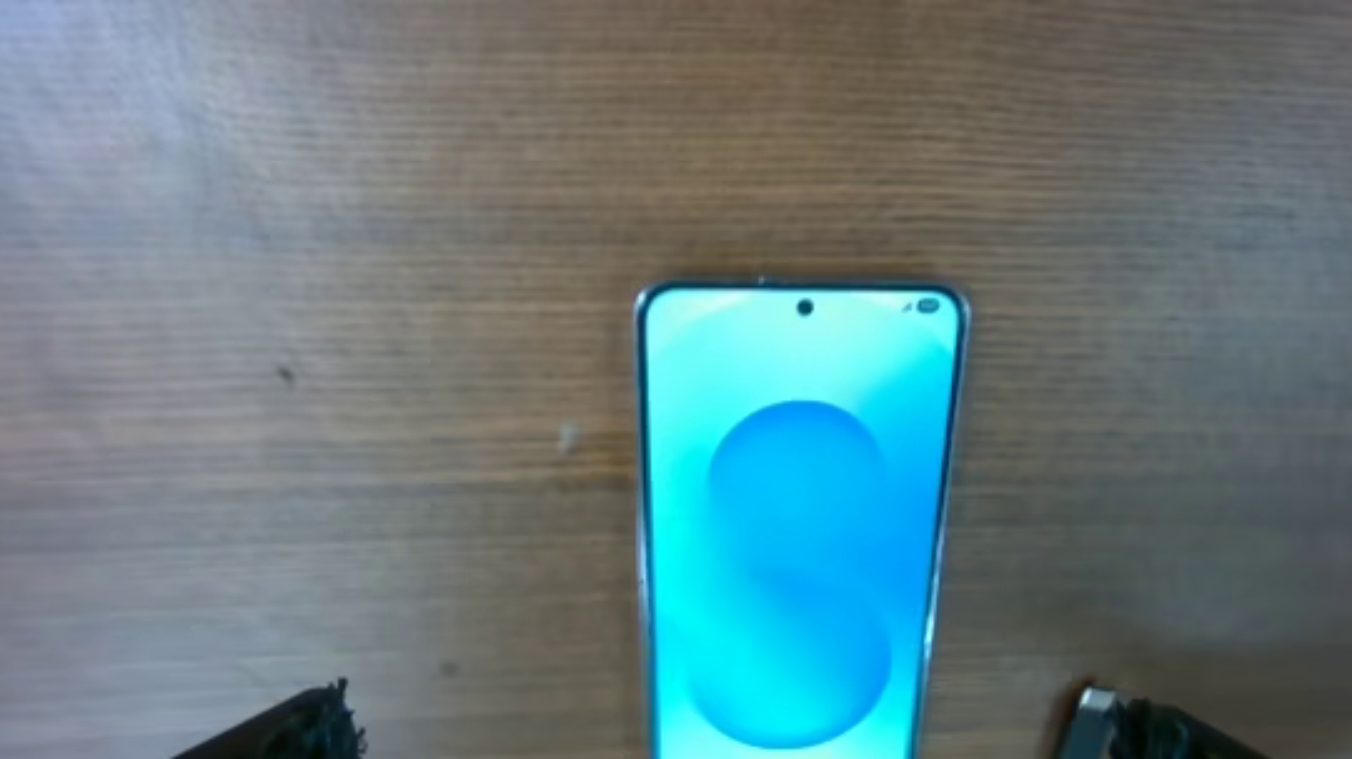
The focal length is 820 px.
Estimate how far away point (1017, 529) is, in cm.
20.6
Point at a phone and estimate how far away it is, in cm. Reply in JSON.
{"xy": [797, 374], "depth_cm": 17.7}
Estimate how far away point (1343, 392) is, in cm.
20.1
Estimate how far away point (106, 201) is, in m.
0.16
